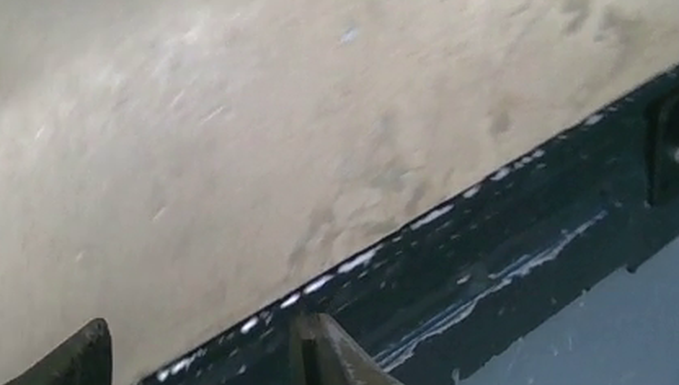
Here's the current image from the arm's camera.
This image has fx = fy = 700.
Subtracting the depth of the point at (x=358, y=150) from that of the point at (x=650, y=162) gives 0.135 meters.
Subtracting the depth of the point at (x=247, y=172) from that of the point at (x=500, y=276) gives 0.119 meters.
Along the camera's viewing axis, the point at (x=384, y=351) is 0.342 meters out.
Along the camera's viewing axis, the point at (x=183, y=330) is 0.267 meters out.
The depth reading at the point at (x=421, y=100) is 0.303 meters.
